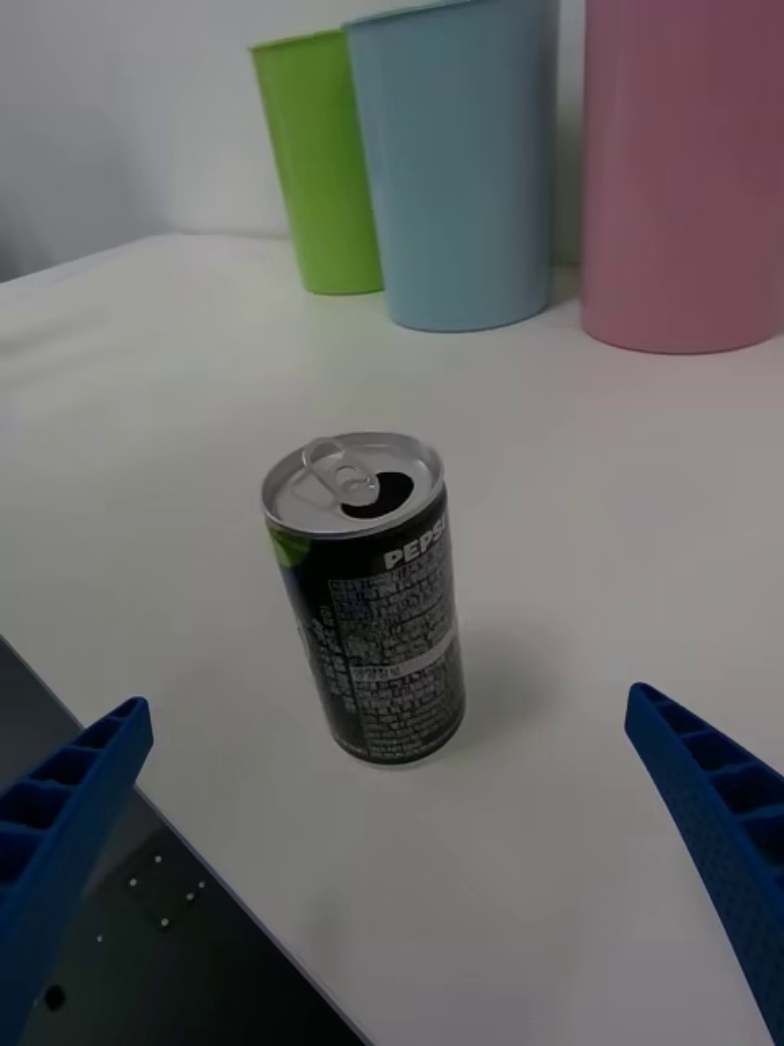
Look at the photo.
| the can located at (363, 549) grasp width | 4.7 cm |
